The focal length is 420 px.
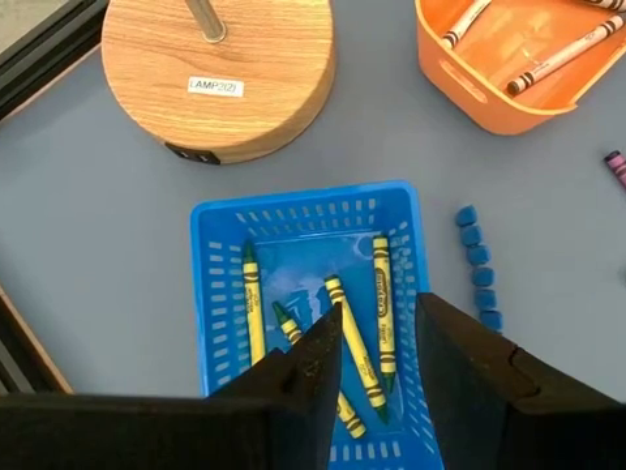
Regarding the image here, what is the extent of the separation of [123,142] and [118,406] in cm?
27.9

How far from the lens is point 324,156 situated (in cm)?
26.8

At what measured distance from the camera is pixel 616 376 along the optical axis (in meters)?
0.237

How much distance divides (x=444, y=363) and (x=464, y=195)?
195mm

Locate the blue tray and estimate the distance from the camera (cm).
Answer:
(217,235), 22.6 cm

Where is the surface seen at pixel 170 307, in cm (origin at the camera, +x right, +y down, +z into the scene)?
(-8.9, 4.5, 26.7)

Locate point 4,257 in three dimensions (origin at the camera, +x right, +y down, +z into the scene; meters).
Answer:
(-0.201, 0.015, 0.280)

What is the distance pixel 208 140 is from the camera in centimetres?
24.2

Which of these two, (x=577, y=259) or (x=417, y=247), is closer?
(x=417, y=247)

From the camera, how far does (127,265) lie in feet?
0.892

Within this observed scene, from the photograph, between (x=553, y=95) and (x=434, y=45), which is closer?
(x=434, y=45)

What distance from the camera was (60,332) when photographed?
27.2 cm

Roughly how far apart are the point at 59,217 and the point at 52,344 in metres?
0.081

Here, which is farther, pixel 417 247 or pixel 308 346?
pixel 417 247

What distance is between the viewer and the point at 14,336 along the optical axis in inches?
10.49

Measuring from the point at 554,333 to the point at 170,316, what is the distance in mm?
234

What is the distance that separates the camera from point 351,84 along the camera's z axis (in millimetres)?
272

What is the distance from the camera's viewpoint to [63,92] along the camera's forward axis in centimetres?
28.8
